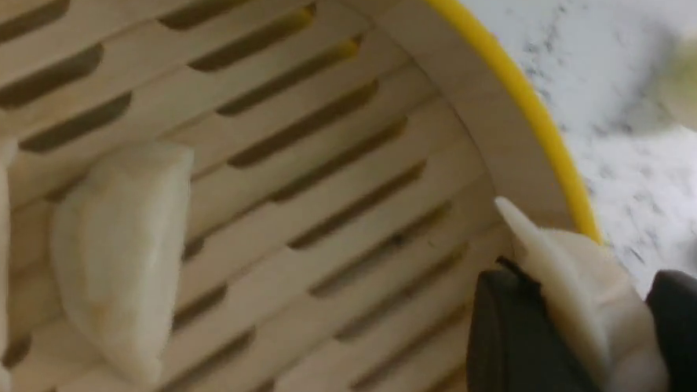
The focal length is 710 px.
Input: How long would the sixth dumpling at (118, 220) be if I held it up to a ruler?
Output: ~53 mm
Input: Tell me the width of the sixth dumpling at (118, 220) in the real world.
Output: ~33 mm
